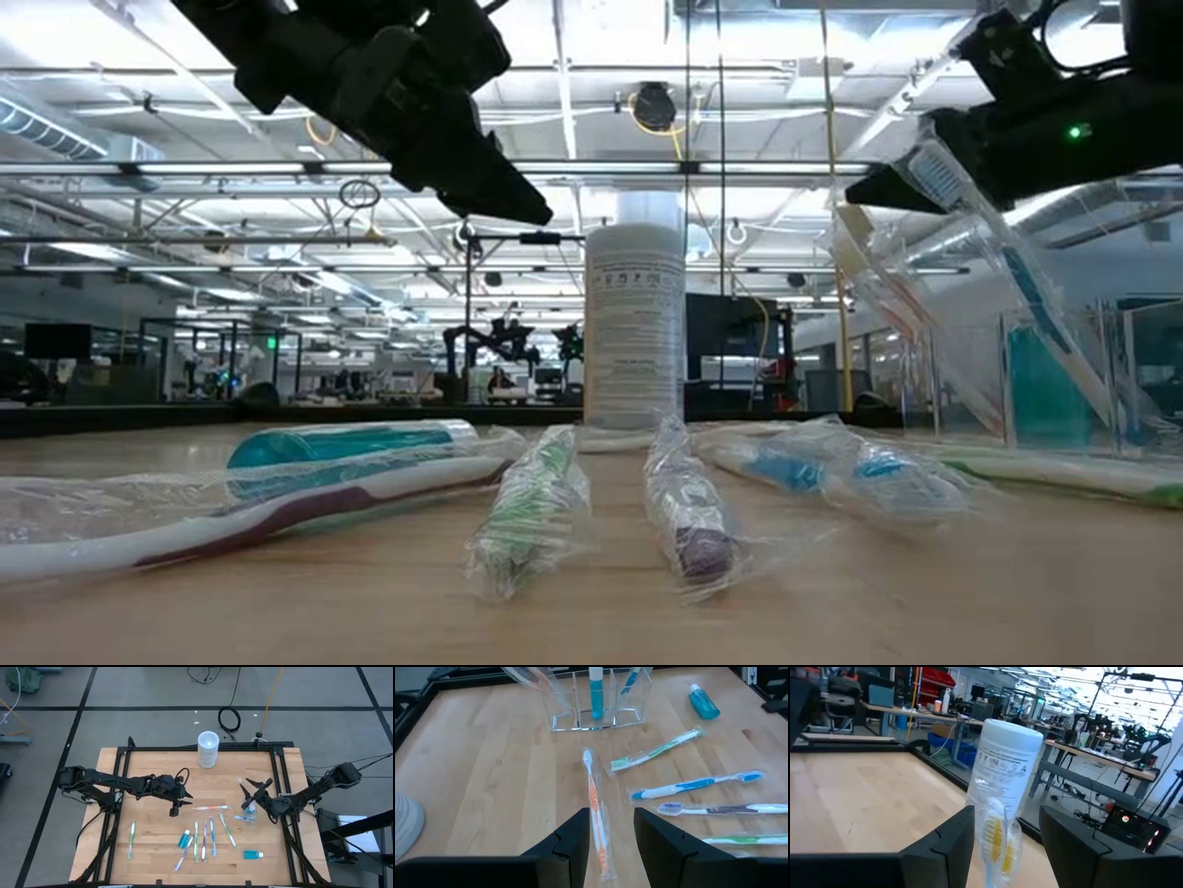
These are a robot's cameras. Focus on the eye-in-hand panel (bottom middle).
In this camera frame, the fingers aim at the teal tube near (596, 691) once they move up.
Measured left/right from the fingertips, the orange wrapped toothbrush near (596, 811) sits 0.7 centimetres left.
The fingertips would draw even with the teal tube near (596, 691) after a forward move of 27.7 centimetres.
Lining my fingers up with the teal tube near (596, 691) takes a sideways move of 0.6 centimetres left.
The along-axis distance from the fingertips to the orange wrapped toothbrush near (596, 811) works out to 13.8 centimetres.
